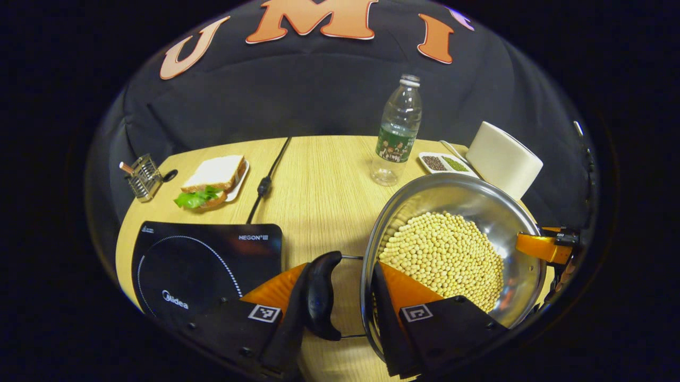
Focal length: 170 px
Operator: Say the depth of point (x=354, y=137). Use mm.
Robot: 478mm
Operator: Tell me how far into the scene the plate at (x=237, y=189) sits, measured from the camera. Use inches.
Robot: 10.1in
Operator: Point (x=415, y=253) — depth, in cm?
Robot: 16.6cm
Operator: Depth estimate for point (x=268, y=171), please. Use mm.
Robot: 321mm
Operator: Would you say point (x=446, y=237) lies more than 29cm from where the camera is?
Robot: no
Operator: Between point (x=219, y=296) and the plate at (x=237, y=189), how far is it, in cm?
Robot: 21.0cm
